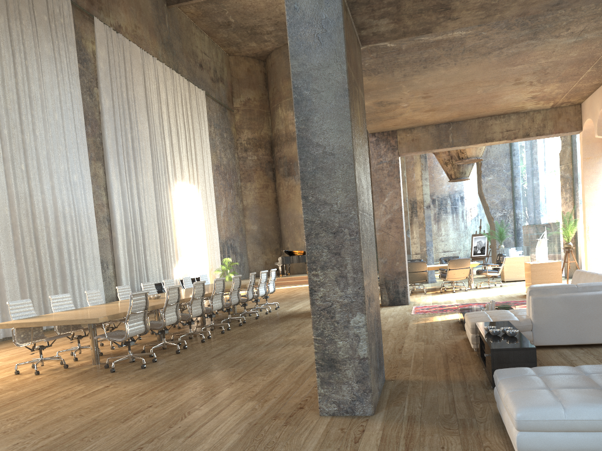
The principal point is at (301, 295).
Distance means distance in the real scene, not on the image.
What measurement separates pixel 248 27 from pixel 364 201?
21.8m

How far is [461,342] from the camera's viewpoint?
6.77 metres

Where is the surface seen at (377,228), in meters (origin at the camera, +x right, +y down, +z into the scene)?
(1.72, -1.50, 11.56)

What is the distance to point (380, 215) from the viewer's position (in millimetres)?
11521

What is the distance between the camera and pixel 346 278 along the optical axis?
4068 mm

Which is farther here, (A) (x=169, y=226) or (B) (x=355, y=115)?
(A) (x=169, y=226)

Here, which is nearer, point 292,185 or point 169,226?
point 169,226

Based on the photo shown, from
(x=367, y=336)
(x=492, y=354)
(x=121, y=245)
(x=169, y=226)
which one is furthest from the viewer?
(x=169, y=226)

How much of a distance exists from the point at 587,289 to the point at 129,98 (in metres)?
15.0

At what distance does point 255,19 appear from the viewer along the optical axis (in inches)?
877

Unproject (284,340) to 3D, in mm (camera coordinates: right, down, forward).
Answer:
(-254, 717, 8112)

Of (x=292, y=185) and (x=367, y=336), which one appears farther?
(x=292, y=185)

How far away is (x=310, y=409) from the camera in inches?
174

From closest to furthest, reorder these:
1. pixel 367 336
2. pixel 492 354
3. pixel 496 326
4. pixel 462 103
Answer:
pixel 367 336 < pixel 492 354 < pixel 496 326 < pixel 462 103

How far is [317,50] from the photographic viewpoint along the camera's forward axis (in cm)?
395

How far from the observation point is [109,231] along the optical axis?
15269mm

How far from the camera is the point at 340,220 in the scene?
4036 millimetres

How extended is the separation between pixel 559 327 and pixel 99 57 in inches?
577

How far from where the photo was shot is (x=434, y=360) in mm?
5857

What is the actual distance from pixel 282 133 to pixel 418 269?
15.1 meters

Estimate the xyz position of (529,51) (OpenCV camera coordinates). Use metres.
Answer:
(3.16, -3.37, 7.14)

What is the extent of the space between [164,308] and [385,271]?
221 inches

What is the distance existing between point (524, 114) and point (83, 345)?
388 inches
